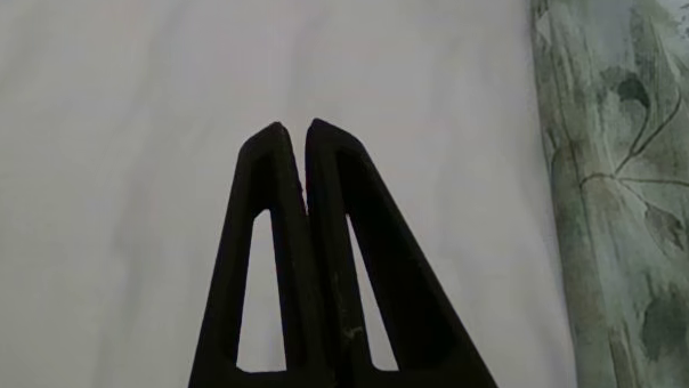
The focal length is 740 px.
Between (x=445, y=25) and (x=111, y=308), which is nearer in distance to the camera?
(x=111, y=308)

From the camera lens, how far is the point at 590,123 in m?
0.325

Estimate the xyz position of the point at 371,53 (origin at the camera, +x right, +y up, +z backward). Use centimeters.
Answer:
(1.1, 6.7, -35.2)

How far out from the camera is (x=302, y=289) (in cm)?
9.6

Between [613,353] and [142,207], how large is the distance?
197 mm

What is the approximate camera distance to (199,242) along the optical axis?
0.302 m

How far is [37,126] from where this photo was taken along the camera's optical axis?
315 mm

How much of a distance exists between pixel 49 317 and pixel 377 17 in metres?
0.206

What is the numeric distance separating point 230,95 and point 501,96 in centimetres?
12.3

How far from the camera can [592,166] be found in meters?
0.319

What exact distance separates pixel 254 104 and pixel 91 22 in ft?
0.305

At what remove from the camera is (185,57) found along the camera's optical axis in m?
0.340

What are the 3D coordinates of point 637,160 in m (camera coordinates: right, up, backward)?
(0.119, 0.014, -0.324)

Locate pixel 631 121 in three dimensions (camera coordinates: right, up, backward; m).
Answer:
(0.118, 0.031, -0.327)

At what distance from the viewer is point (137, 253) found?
29.7 centimetres

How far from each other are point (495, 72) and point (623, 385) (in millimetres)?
145

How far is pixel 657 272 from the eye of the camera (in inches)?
12.38

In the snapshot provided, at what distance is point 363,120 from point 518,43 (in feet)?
0.286

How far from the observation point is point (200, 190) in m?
0.312
